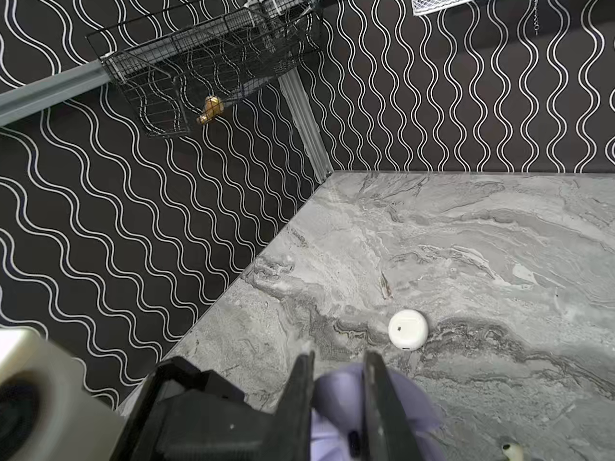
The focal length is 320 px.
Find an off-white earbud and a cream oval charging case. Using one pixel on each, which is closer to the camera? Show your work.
Off-white earbud: at (513, 450), depth ≈ 27.9 cm
Cream oval charging case: at (407, 330), depth ≈ 39.3 cm
Compare the depths: 27.9 < 39.3
Closer to the camera: off-white earbud
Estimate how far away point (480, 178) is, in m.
0.620
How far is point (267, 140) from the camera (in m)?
0.758
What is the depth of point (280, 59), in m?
0.648
